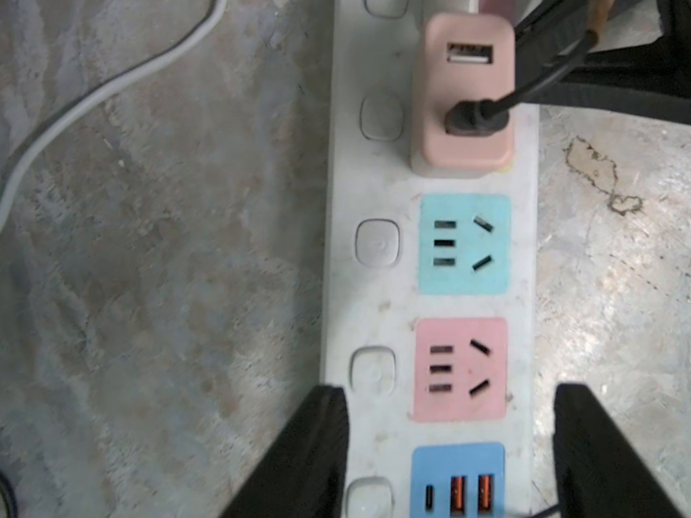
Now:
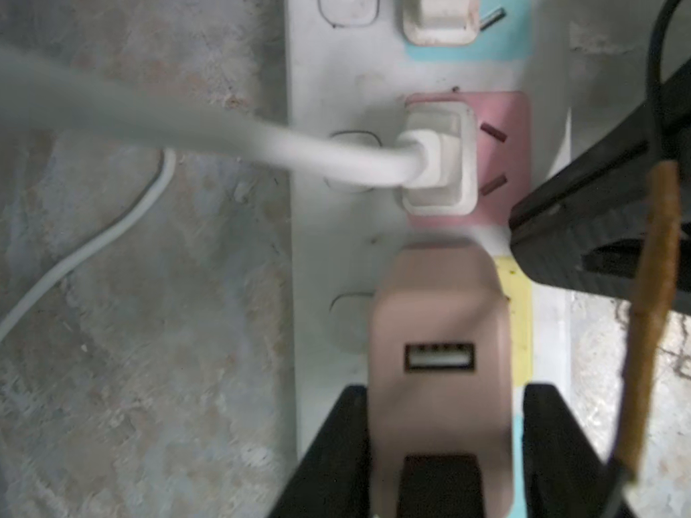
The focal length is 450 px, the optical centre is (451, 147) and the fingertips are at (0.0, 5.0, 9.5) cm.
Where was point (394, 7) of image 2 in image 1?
out of view
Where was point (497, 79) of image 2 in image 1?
out of view
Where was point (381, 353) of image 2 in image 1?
[431, 48]
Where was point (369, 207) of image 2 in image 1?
[395, 29]
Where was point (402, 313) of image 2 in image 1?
[447, 23]
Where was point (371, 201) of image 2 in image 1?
[397, 25]
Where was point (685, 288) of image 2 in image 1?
[613, 85]
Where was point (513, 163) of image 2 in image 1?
[502, 6]
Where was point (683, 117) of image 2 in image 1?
out of view
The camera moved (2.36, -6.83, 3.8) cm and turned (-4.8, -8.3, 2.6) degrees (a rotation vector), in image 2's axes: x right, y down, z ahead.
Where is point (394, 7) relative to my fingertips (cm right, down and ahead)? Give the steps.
Match in image 1: out of view, so can't triangulate
Depth by eye: about 12.1 cm
Right of the camera: about -1.5 cm
Down from the camera: about -3.5 cm
Offset = (right, down, depth) - fingertips = (-1.5, -3.5, 12.1) - (0.0, 5.0, 9.5) = (-1.5, -8.5, 2.6) cm
If I closed now, would that point be between the fingertips? no
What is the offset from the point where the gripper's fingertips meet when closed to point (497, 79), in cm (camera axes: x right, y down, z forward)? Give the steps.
Match in image 1: out of view, so can't triangulate
Depth by eye: about 12.3 cm
Right of the camera = (x - centre x) * depth / focal length = (497 - 451) * 12.3 / 450 = 1.3 cm
Down from the camera = (y - centre y) * depth / focal length = (79 - 147) * 12.3 / 450 = -1.9 cm
Offset = (right, down, depth) - fingertips = (1.3, -1.9, 12.3) - (0.0, 5.0, 9.5) = (1.3, -6.9, 2.8) cm
If I closed now, would that point be between the fingertips? no
